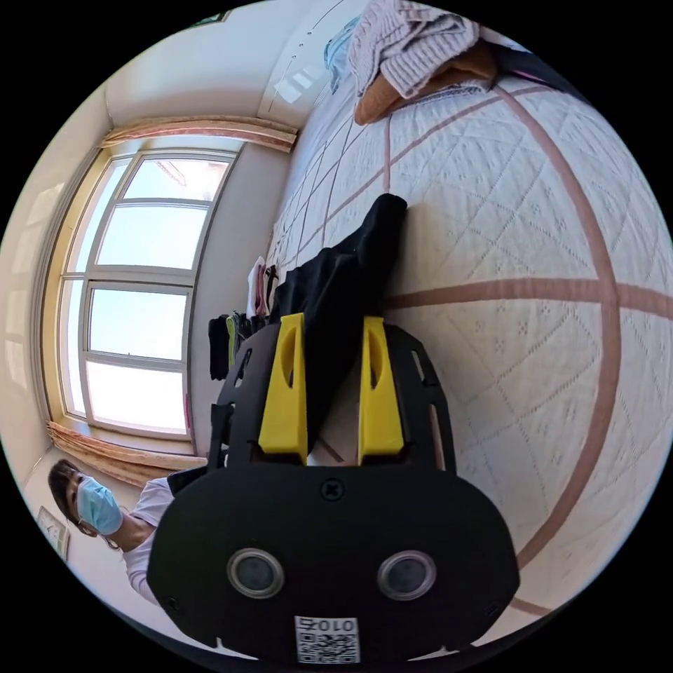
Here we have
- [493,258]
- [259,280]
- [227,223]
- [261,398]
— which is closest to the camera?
[261,398]

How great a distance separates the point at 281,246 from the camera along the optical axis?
783 mm

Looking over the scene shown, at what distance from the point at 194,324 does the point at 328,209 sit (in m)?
1.39

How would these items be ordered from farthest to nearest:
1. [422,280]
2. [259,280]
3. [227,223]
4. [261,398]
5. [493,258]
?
[227,223] > [259,280] > [422,280] > [493,258] > [261,398]

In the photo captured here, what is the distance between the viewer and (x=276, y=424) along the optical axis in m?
0.07

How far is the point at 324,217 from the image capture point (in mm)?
361

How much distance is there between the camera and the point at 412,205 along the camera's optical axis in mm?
156

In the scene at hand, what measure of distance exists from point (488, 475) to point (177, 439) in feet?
7.45

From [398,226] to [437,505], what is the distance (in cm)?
20.1

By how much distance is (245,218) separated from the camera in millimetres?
1272

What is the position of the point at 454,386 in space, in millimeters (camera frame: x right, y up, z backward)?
(79, -29, -115)

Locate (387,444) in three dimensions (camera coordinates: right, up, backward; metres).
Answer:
(0.018, -0.035, -0.061)

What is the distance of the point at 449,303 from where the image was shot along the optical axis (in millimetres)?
124

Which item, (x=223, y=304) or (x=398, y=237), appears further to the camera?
(x=223, y=304)

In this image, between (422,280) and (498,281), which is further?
(422,280)

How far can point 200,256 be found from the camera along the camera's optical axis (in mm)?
1193

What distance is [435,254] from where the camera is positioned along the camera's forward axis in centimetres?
13.5

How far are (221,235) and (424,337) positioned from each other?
1.66 m

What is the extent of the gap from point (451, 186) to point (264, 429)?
0.21 m

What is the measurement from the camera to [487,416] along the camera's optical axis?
9.1cm

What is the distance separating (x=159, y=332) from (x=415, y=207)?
195.7cm

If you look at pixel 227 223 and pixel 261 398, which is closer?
pixel 261 398

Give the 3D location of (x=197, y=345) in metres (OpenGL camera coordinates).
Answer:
(-1.065, -0.013, -1.288)
